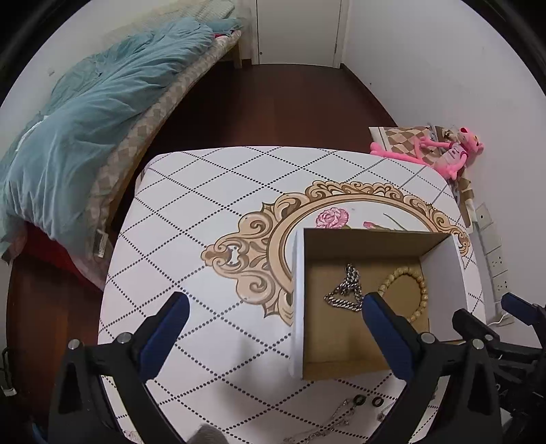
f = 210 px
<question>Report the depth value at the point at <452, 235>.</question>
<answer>~0.168 metres</answer>
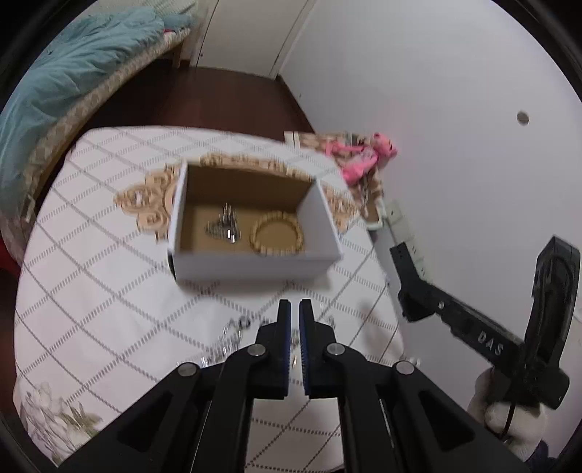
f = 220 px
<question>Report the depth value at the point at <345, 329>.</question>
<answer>~0.282 metres</answer>
